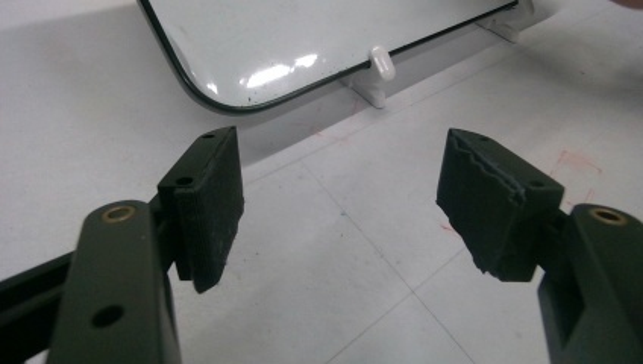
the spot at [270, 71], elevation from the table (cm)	4.0
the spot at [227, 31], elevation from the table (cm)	5.6
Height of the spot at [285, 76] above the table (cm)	3.6
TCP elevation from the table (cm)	6.2
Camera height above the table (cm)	14.5
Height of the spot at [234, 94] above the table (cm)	3.7
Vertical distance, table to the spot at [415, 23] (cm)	3.8
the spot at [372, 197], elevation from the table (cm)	0.0
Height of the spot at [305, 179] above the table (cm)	0.0
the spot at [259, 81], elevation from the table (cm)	3.8
